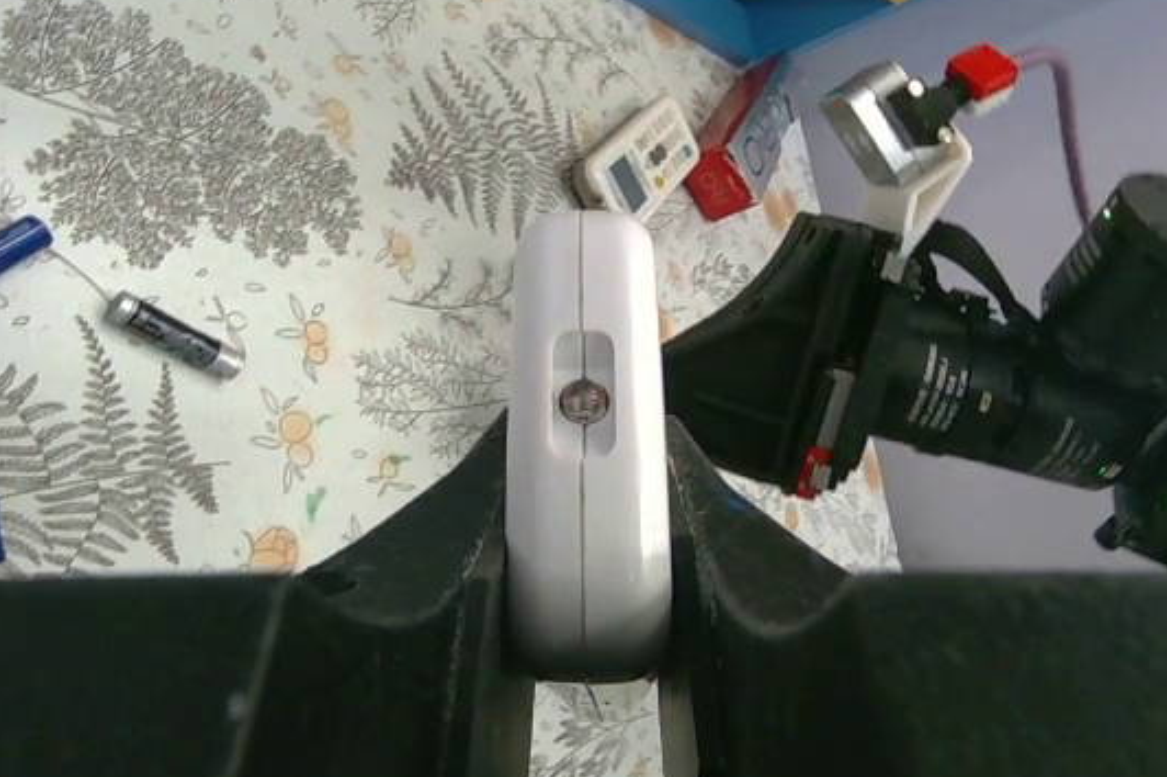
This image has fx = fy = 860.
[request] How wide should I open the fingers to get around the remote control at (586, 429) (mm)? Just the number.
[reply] 17
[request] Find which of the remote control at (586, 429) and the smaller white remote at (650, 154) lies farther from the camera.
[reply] smaller white remote
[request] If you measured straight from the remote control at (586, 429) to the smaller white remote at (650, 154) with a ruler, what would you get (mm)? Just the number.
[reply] 431
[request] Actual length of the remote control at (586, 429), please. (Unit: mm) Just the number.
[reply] 52
